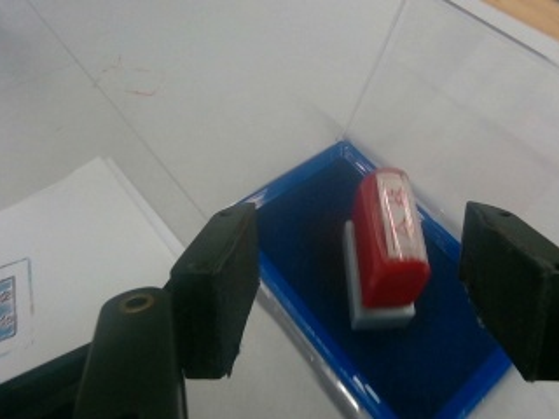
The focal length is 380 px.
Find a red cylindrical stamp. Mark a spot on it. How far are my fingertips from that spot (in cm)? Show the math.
Where the fingertips would meet: at (356, 231), depth ≈ 11.2 cm
Red cylindrical stamp: at (390, 238), depth ≈ 13.1 cm
Forward = object depth - fingertip depth = 13.1 - 11.2 = 1.9 cm
Right of the fingertips ≈ 1.3 cm
Down from the fingertips ≈ 0.4 cm
Straight-line distance = sqrt(forward^2 + right^2 + down^2) = sqrt(1.9^2 + 1.3^2 + 0.4^2) = 2.3 cm
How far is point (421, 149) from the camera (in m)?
0.230
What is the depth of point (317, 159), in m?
0.202
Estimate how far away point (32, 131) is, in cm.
22.8
